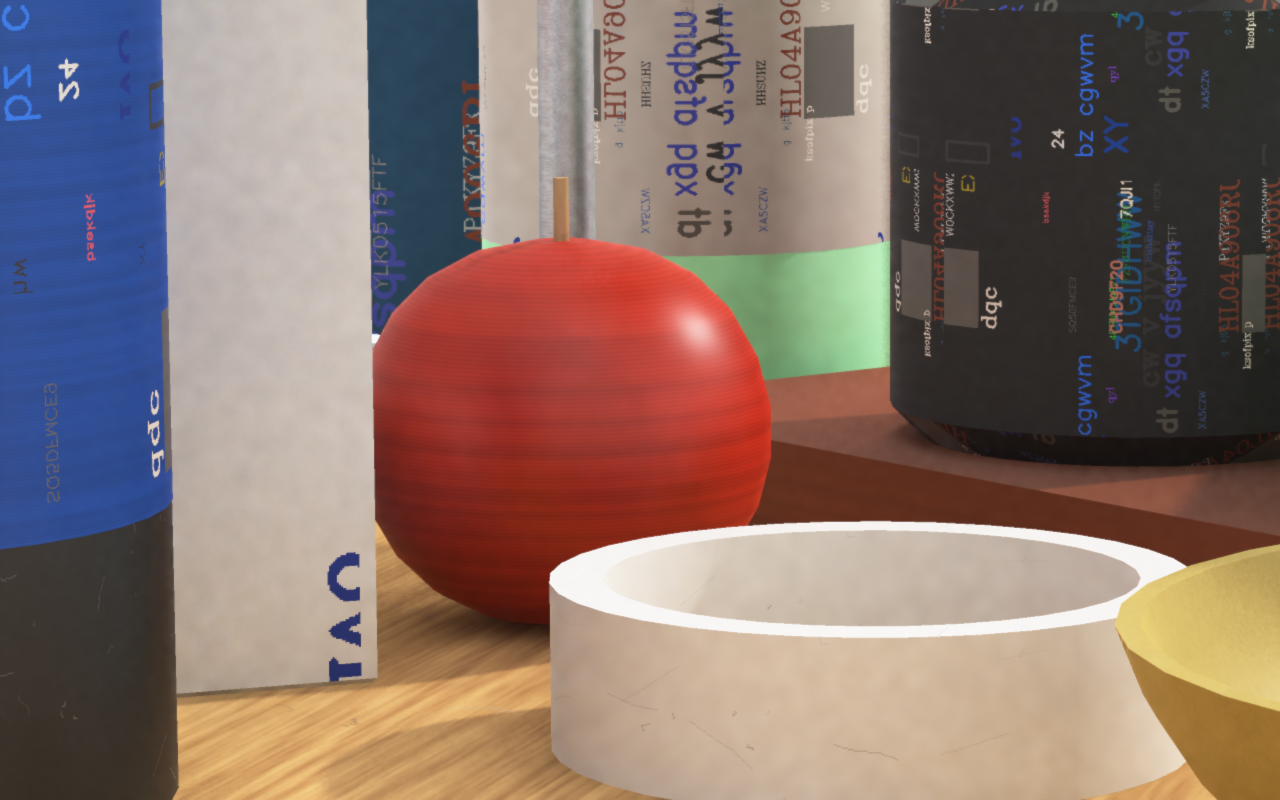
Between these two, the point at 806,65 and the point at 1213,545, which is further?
the point at 806,65

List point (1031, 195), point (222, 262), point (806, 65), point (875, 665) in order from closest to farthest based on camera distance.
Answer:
point (875, 665) < point (222, 262) < point (1031, 195) < point (806, 65)

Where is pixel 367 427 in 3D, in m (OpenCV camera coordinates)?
(-0.041, 0.004, 0.690)

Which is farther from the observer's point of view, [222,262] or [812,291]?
[812,291]

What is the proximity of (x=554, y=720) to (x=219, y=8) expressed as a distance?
0.387 ft

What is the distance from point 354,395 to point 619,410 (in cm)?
4.5

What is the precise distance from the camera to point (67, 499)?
0.590 metres

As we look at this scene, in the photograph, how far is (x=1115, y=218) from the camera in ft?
2.555

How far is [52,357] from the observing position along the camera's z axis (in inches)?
23.07

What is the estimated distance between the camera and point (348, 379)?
688 mm

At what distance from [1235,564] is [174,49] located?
18.8 cm

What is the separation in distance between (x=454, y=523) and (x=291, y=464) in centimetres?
3.8

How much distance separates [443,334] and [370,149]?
0.322m

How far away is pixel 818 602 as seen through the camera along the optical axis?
68.8 cm

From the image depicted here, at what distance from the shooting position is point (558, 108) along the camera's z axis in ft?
2.826

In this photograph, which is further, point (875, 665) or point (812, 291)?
point (812, 291)

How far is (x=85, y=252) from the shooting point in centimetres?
58.9

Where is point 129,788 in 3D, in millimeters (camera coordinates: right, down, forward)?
(-67, 51, 605)

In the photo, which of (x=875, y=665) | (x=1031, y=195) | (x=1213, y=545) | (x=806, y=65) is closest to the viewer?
(x=875, y=665)

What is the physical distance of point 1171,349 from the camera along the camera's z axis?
0.781 metres

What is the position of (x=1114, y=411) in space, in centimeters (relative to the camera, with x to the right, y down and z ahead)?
(8.1, 0.2, 78.3)

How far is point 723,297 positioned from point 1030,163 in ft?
0.464

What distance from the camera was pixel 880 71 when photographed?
0.929 meters
